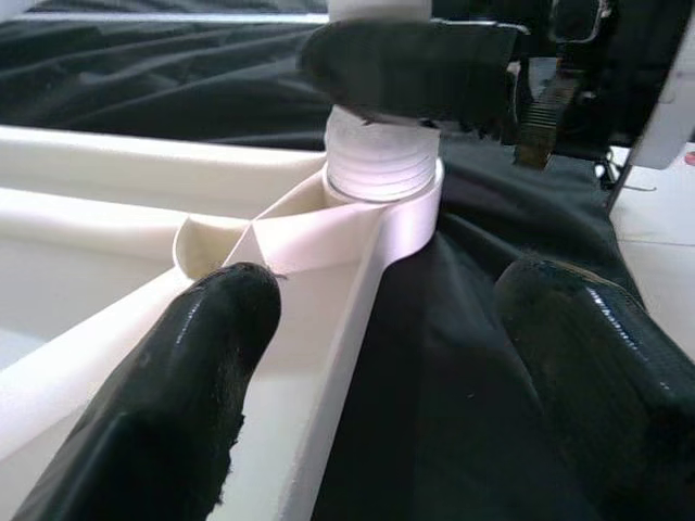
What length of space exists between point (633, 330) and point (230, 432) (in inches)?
2.53

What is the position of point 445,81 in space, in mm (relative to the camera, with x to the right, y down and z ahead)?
(24, -47, 114)

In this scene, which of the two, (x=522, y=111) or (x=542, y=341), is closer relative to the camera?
(x=542, y=341)

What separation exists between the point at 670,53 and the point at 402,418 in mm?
140

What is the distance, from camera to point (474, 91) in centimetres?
11.2

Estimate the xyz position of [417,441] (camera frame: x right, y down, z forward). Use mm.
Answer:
(23, 67, 162)

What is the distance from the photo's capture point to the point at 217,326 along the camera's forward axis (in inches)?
2.79

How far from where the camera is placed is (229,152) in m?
0.24

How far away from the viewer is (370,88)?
0.12 m

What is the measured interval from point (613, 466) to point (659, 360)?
0.02 meters

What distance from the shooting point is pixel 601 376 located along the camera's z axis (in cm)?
6.7

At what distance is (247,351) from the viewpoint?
7.9cm

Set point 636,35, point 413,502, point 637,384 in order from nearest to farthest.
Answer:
1. point 637,384
2. point 636,35
3. point 413,502

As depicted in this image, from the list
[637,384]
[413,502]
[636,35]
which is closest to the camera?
[637,384]

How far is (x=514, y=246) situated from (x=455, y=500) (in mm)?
123

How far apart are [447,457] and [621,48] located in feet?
0.45

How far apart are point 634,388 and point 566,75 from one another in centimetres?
8.8

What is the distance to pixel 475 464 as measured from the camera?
6.05 inches

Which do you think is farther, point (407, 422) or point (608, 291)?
point (407, 422)

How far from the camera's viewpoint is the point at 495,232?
0.23 m

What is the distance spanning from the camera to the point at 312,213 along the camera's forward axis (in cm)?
19.5

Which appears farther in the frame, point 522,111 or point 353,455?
point 353,455

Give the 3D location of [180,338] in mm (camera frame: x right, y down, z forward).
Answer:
(-26, 12, 66)
